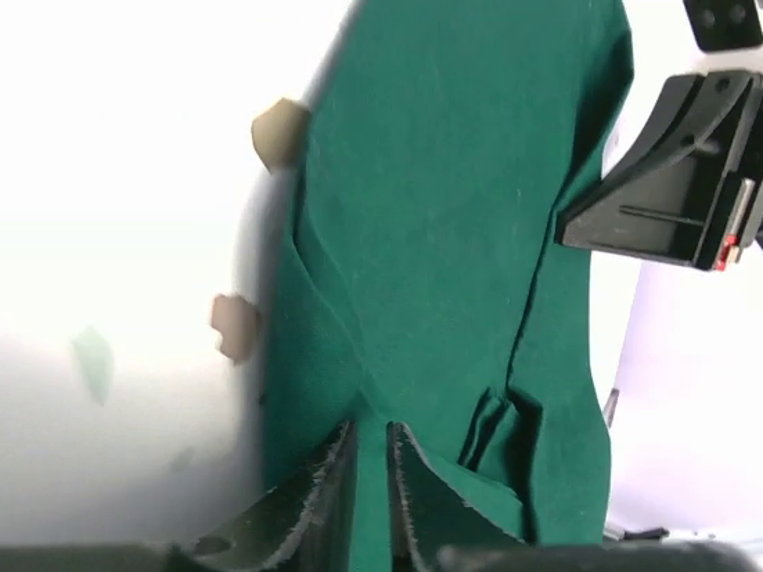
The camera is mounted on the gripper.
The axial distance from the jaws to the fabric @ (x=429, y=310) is 5 cm.
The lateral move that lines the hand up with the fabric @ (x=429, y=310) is 2 cm to the right.
